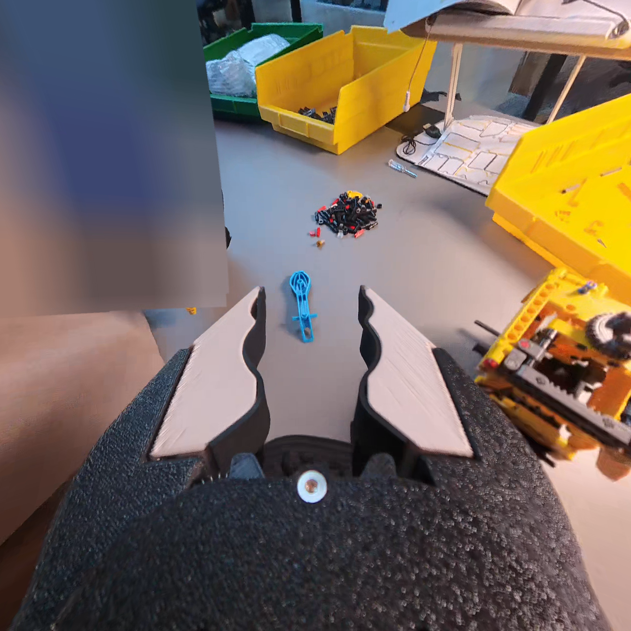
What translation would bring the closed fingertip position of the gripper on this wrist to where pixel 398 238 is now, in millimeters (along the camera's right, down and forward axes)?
(112, -90, 205)

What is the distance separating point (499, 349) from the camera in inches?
6.40

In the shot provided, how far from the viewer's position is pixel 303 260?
35.3cm

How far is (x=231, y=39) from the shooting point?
2.116 ft

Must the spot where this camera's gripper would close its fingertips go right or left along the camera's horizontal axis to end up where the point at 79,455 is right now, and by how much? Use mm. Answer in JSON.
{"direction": "left", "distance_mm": 250}

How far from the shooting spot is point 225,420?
0.223 ft

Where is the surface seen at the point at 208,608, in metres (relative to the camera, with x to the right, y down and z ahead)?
(-0.015, 0.042, 0.038)

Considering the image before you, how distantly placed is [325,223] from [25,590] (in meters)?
0.450

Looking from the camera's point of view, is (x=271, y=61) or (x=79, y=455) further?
(x=271, y=61)

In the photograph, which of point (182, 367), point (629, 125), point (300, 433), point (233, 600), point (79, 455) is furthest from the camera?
point (629, 125)

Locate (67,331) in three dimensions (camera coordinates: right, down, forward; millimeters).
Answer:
(-251, 16, 268)

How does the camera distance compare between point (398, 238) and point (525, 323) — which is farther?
point (398, 238)

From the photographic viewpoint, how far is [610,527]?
0.184m

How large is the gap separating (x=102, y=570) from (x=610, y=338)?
0.741 ft

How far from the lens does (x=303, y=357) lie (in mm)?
278

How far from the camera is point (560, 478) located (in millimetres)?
201

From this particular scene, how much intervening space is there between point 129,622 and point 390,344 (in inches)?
3.33

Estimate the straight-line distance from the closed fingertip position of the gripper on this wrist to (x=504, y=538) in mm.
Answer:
123

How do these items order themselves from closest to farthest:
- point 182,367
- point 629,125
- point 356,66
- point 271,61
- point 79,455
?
point 182,367
point 79,455
point 629,125
point 271,61
point 356,66

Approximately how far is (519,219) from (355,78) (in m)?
0.580

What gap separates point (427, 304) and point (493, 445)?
0.253 meters

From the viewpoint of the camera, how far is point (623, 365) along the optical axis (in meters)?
0.147

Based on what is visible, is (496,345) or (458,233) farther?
(458,233)

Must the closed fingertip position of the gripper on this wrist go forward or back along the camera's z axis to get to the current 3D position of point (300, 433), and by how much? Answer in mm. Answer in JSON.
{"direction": "forward", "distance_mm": 85}

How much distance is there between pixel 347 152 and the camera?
49.0 centimetres

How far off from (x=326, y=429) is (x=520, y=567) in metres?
0.206

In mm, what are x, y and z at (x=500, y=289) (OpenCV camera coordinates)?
(208, -29, 298)
